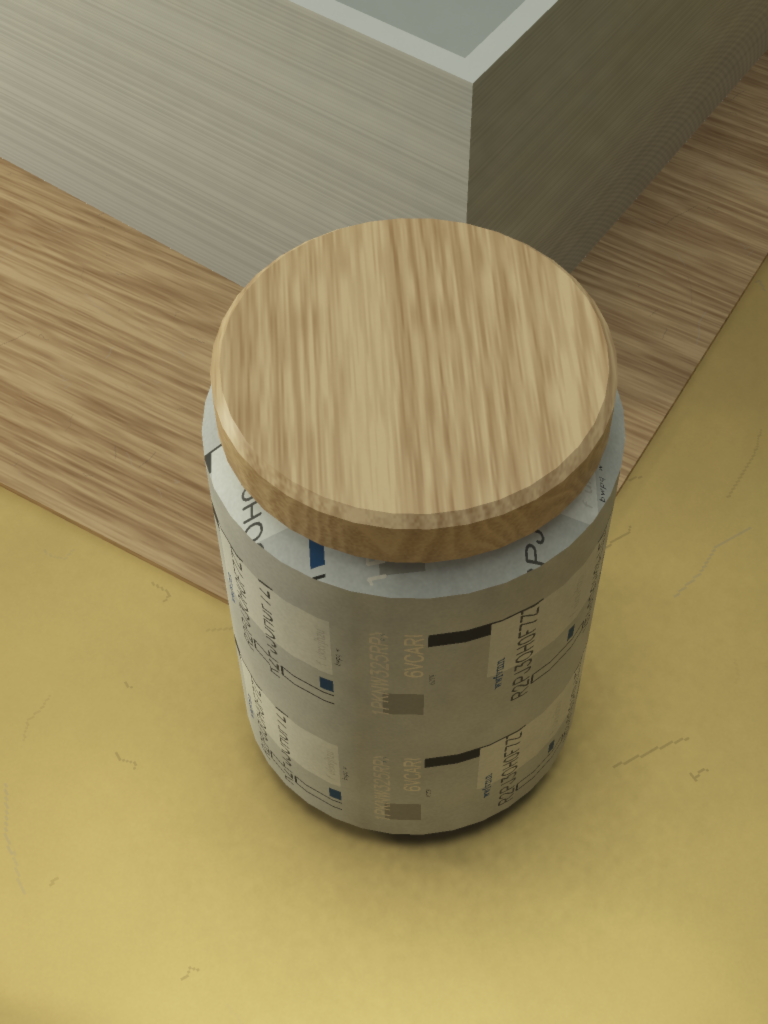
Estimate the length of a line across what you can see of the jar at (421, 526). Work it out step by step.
True size ≈ 8.3 cm
Opposite edges: (211, 497), (604, 553)
Size in pixels = √((604 − 211)² + (553 − 497)²) = 397 px
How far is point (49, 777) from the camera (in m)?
0.40
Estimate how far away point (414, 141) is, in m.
0.40
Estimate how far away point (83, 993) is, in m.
0.37
